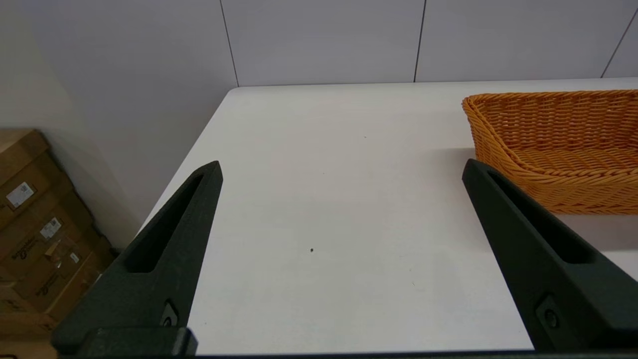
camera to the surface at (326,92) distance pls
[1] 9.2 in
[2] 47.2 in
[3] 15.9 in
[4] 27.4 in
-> [4] 27.4 in
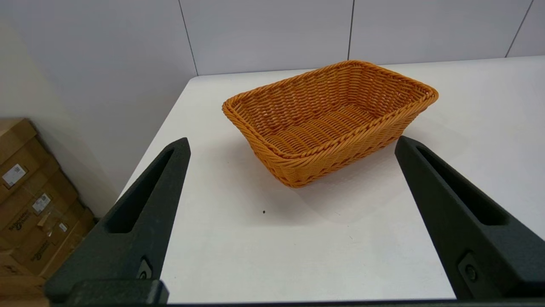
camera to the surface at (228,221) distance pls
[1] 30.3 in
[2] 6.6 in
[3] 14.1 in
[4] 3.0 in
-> [3] 14.1 in
